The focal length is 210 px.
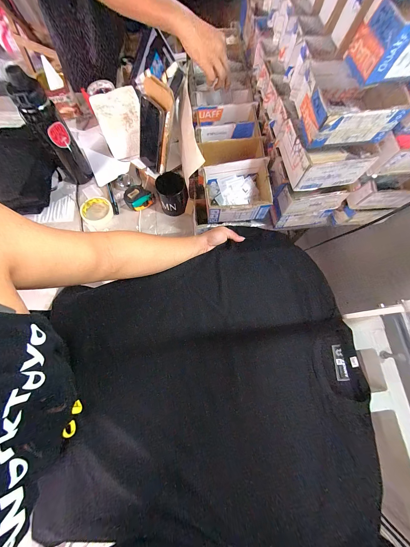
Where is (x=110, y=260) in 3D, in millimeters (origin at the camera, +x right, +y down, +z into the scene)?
(-162, -23, 360)

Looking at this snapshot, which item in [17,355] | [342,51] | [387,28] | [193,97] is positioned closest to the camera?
[17,355]

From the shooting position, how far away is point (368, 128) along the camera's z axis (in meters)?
0.39

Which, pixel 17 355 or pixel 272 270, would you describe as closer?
pixel 17 355

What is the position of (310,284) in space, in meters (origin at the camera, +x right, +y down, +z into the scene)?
(0.242, 0.025, 0.481)

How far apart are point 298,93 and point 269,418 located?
2.167ft

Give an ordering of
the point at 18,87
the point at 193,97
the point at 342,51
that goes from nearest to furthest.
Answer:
1. the point at 342,51
2. the point at 18,87
3. the point at 193,97

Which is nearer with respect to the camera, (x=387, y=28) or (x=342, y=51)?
(x=387, y=28)

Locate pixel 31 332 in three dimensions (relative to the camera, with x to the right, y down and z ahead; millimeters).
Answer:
(-186, 64, 226)

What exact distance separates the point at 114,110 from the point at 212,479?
0.94 metres

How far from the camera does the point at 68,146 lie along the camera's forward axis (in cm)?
58.2

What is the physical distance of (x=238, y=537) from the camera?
343 mm

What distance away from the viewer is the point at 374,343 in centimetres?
55.5

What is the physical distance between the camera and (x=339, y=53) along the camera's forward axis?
14.44 inches

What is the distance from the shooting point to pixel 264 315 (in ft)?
1.48

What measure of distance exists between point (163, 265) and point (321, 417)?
0.43 meters

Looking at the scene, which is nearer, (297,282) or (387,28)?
(387,28)

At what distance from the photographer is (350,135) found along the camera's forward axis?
40.6 centimetres

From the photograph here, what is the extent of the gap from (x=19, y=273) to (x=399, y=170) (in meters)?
0.74

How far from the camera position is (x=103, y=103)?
24.78 inches

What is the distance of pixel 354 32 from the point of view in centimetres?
33.8

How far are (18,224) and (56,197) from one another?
1.854ft

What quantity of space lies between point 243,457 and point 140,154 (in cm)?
84.9
